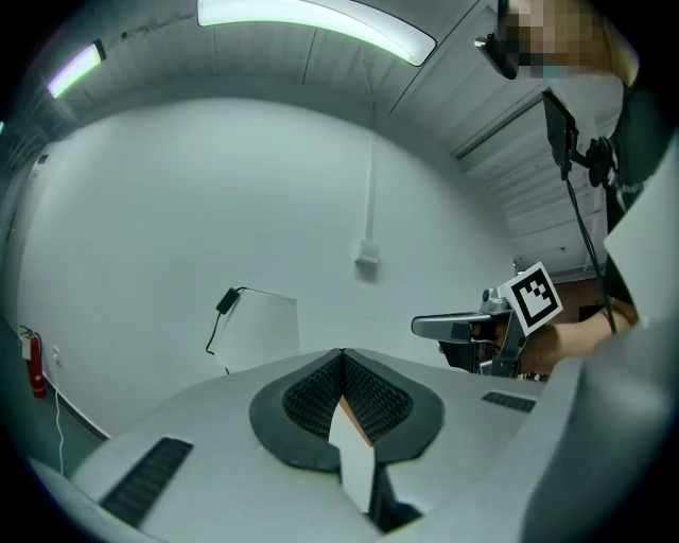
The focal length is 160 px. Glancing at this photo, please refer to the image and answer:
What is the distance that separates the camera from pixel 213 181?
488 millimetres

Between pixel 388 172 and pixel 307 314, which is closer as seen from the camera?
pixel 307 314

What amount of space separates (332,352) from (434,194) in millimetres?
1175

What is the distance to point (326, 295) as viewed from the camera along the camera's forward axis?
58.9cm

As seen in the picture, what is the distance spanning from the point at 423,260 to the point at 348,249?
1.405ft

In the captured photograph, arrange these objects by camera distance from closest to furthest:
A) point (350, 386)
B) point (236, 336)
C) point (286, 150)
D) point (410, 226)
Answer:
point (350, 386) → point (236, 336) → point (286, 150) → point (410, 226)

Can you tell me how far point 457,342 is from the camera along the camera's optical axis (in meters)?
0.15

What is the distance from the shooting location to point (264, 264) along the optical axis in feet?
1.74

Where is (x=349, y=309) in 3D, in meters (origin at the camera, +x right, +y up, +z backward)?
(0.033, -0.149, -0.613)

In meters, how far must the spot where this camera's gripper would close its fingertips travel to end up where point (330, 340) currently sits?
0.51

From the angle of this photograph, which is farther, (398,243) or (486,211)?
(486,211)

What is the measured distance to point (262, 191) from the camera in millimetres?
571

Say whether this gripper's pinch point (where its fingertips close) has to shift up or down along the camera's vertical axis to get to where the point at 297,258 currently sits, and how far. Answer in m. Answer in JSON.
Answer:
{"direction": "up", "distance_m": 0.101}

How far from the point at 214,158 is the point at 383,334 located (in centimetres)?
105.7

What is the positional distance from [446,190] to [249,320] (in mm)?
1376

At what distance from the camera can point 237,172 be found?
53.0cm

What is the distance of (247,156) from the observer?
55.1 centimetres

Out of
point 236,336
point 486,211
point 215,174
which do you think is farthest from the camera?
point 486,211

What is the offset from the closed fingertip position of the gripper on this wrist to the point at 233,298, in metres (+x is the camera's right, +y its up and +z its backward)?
(-0.241, -0.007, -0.198)

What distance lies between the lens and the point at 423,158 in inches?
38.15

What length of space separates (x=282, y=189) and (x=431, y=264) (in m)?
0.82

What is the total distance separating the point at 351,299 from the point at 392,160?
0.86 meters

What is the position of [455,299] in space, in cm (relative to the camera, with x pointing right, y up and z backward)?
(69.3, -17.4, -84.2)

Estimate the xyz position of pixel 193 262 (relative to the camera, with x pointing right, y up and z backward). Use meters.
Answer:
(-0.512, 0.030, -0.439)

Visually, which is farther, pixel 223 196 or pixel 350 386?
pixel 223 196

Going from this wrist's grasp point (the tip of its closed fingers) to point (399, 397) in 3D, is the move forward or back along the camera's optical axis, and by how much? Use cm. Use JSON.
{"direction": "back", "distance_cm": 5.1}

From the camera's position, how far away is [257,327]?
0.30 m
